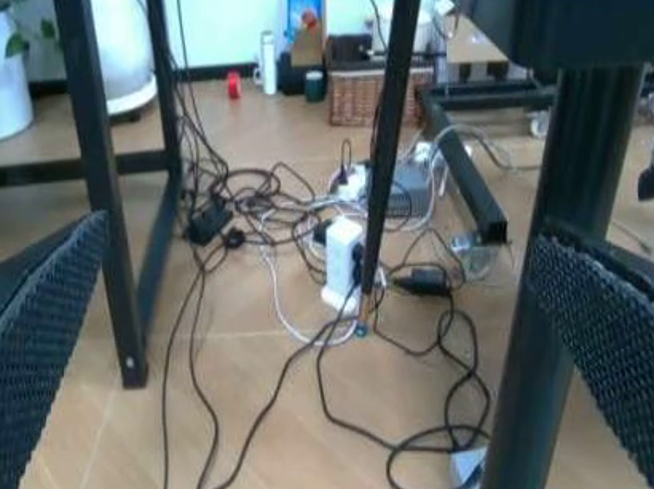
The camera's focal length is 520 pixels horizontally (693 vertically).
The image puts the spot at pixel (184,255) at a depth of 1.50 m.
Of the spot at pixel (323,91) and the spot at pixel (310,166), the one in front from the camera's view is the spot at pixel (310,166).
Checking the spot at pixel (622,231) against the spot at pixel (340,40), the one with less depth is the spot at pixel (622,231).
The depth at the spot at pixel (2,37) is 1.99 m.
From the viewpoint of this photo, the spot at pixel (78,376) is 1.16 m away.
